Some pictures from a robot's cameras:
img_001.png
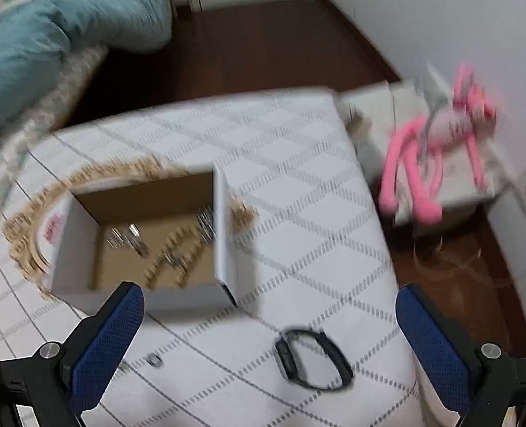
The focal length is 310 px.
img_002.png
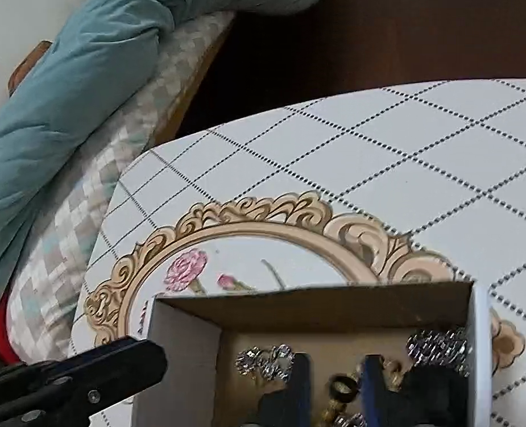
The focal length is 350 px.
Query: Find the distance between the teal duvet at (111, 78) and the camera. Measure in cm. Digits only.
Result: 48.4
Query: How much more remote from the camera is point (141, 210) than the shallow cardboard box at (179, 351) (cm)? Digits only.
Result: 17.5
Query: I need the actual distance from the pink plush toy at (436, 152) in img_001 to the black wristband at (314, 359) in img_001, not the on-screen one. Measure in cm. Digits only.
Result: 65.0
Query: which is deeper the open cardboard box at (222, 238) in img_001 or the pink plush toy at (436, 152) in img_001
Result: pink plush toy
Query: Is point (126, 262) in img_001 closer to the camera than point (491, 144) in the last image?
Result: nope
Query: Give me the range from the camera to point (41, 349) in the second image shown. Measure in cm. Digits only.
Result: 36.3
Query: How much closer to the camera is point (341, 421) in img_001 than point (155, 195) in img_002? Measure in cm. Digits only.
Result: 16.2
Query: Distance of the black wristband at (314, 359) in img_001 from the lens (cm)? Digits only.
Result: 25.0
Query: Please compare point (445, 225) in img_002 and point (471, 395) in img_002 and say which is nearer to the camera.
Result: point (471, 395) in img_002
